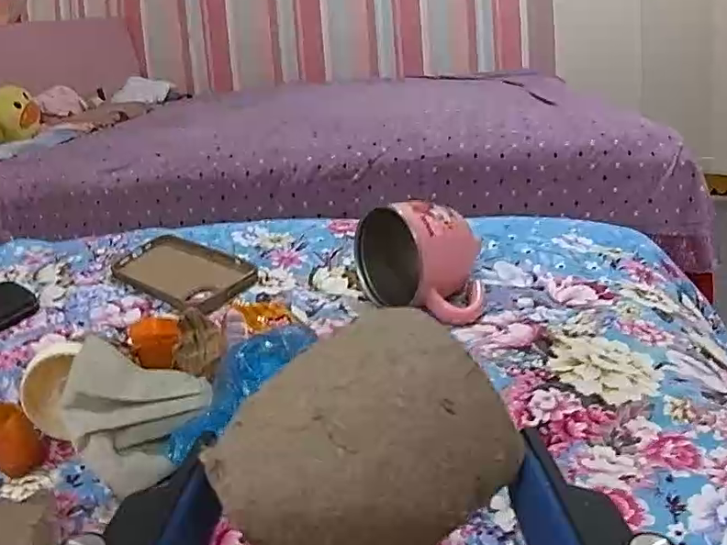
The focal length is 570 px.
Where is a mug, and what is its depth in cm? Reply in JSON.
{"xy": [420, 261], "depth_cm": 37.3}
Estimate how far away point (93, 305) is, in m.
0.453
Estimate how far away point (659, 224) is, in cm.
100.9
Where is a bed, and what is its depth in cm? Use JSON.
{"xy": [665, 423], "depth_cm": 26.5}
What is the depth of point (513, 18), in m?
2.638
